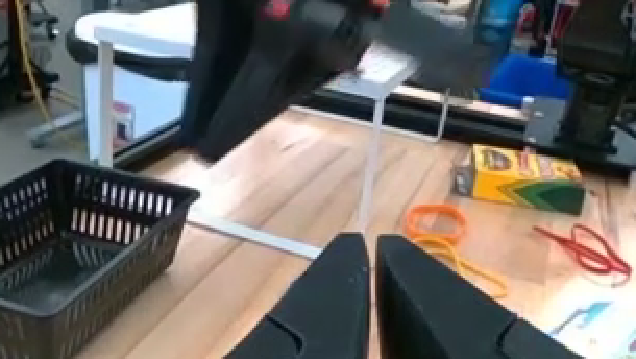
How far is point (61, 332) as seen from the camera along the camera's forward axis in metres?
0.328

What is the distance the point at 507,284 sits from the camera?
48.1 centimetres

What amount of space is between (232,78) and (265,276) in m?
0.194

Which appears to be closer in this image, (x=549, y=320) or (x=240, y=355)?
(x=240, y=355)

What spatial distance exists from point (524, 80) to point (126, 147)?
67.91 inches

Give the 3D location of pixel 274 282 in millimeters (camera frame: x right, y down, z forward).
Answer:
(-29, 68, 450)

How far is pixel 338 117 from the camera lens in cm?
77.8

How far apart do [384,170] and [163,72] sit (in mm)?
1296

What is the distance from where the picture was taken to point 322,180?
61.0 cm

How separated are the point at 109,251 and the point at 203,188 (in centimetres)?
12.2

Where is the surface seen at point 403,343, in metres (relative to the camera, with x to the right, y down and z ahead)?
(0.011, 0.021, 0.086)

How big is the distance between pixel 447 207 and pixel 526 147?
180 mm

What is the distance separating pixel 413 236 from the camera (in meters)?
0.530

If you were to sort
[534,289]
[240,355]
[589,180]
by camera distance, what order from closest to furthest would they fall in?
[240,355]
[534,289]
[589,180]

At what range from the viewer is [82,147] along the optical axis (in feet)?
8.625

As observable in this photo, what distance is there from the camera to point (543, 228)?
570 millimetres

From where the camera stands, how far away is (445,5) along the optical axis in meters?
2.135

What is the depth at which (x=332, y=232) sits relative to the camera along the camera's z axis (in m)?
0.520

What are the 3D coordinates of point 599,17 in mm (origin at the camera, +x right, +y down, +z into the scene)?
(265, -153, 632)

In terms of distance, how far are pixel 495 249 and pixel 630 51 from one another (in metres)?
0.272

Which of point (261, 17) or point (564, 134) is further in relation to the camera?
point (564, 134)

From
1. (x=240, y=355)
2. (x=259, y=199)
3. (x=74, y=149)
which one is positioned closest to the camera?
(x=240, y=355)

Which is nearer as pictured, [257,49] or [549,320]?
[257,49]
